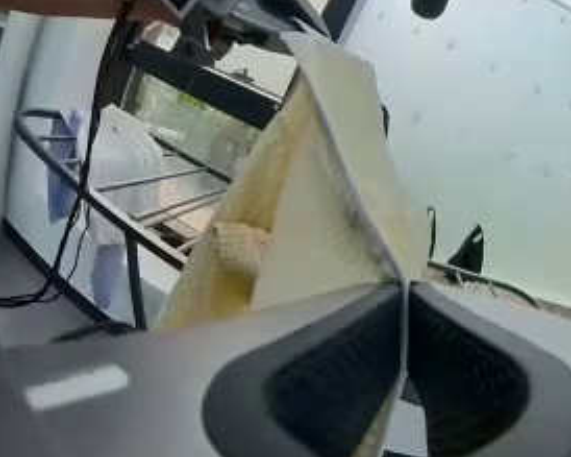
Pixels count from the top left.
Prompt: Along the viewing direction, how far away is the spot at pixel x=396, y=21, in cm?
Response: 97.6 cm

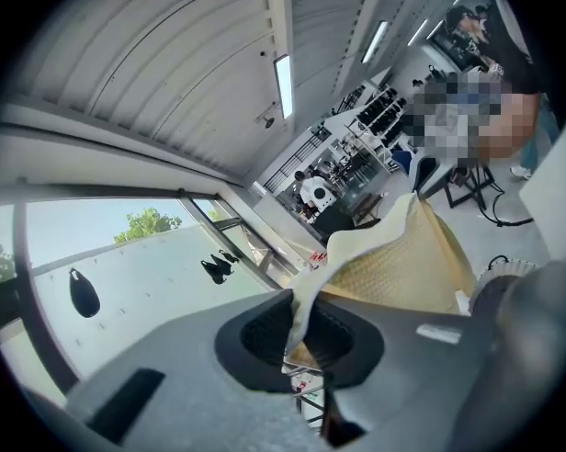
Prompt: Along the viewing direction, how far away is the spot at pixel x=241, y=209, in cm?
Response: 246.4 cm

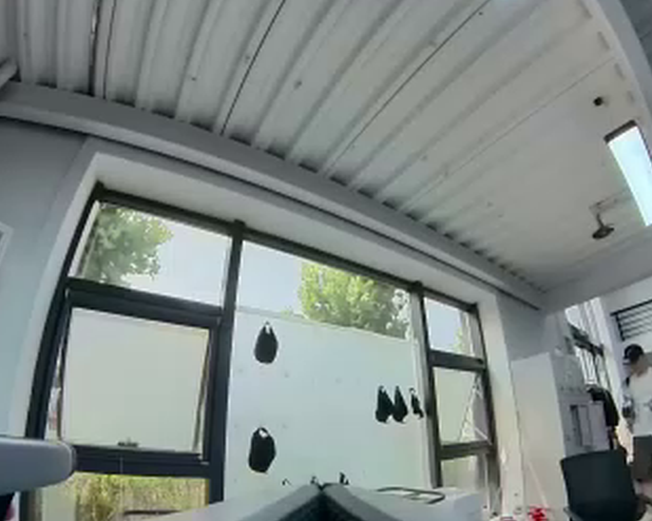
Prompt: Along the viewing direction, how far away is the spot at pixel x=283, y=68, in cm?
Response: 156.8 cm

